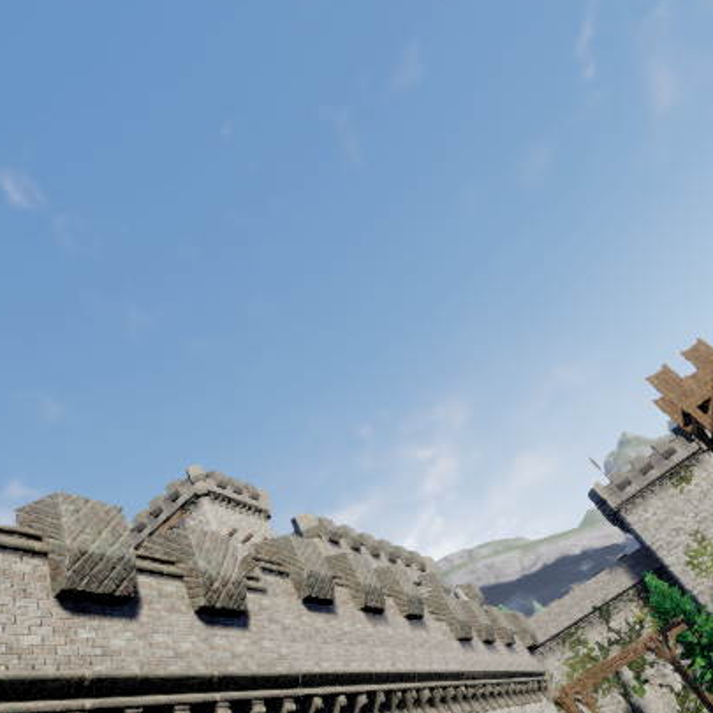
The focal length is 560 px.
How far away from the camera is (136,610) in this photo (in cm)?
915

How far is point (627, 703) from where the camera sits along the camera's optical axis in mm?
51990

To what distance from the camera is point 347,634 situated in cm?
1439

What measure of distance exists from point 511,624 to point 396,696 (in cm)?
1721

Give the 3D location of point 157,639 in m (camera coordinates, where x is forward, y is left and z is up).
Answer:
(9.03, 3.49, -4.96)

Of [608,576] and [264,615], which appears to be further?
[608,576]

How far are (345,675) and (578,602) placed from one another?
53653mm

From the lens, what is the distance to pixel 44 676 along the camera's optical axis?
271 inches

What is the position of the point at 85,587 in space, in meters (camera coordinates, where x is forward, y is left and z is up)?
(8.27, 4.33, -3.69)

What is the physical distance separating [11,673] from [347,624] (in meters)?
9.86

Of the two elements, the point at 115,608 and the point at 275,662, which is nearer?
the point at 115,608

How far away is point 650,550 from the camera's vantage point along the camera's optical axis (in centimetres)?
5489

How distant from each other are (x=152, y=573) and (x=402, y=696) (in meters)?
9.24

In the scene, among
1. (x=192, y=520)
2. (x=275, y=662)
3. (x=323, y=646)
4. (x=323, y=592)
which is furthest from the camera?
(x=192, y=520)

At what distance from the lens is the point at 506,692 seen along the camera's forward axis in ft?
72.0

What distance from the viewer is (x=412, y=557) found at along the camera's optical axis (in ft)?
162

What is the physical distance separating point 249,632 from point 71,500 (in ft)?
15.6

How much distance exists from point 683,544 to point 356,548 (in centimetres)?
3393

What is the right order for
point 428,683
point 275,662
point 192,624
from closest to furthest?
point 192,624 < point 275,662 < point 428,683

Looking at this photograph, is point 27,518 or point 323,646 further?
point 323,646

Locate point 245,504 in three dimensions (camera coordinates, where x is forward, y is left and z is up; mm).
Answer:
(55348, 11491, -15357)

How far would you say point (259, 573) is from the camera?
13.1 meters

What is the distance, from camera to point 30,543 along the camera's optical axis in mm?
8402
